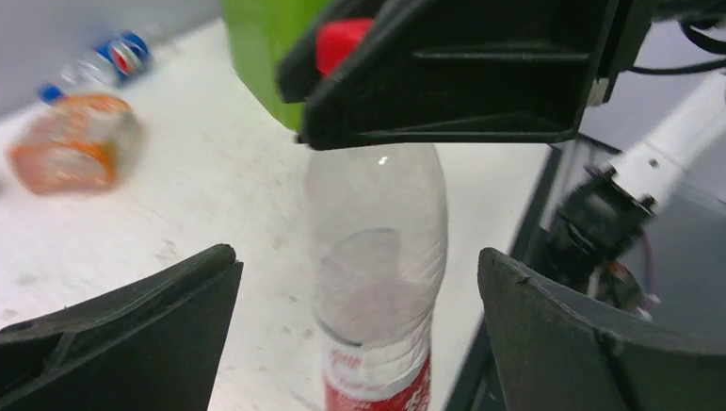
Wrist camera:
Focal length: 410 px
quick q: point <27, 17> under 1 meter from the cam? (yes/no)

yes

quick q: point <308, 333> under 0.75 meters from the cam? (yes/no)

yes

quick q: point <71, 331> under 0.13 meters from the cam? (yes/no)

yes

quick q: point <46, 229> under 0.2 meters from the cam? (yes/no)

no

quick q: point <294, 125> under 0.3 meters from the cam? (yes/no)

no

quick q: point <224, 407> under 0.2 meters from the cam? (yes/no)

no

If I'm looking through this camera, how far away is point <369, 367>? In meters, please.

0.164

